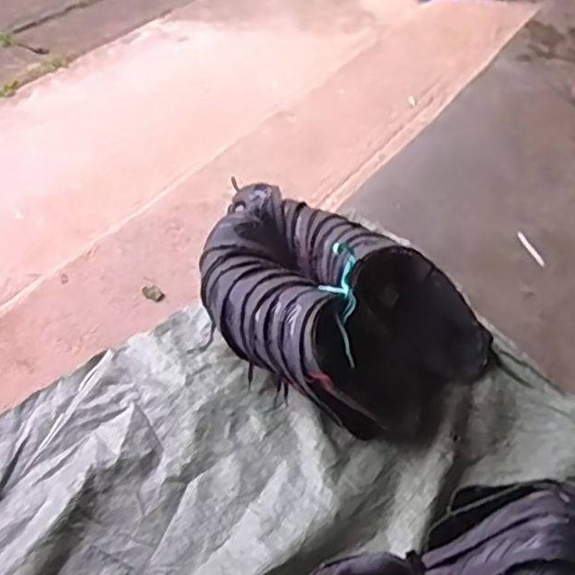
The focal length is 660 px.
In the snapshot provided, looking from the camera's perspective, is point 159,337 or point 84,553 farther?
point 159,337

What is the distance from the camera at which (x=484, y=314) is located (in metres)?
1.29

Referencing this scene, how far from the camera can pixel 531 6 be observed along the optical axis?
258.8cm

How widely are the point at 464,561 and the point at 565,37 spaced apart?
203.8cm

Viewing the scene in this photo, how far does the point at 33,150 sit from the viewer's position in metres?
1.88

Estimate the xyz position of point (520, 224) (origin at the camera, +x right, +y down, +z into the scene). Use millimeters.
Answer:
(531, -141, 1541)

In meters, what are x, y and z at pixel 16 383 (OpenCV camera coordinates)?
(-0.480, 0.170, 1.130)

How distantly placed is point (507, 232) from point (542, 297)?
217 millimetres

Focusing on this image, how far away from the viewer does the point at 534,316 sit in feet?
4.27

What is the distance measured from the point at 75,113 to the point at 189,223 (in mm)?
749

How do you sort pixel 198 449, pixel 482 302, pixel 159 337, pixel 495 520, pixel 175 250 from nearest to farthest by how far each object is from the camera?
1. pixel 495 520
2. pixel 198 449
3. pixel 159 337
4. pixel 482 302
5. pixel 175 250

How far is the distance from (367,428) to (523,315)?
483 mm

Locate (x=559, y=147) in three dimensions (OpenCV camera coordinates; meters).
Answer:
(0.712, -0.364, 1.797)

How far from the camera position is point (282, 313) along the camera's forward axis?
100.1cm

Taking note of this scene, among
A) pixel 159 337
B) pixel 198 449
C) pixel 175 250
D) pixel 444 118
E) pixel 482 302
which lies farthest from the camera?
pixel 444 118

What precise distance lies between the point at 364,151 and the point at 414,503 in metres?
1.04

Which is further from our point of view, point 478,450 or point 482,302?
point 482,302

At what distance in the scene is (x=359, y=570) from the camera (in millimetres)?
439

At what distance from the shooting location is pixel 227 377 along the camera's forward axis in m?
1.12

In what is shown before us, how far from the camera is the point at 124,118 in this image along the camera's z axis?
76.71 inches

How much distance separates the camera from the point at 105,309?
1272 mm

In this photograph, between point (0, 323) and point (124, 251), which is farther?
point (124, 251)

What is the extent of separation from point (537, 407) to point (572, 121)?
109.8 cm
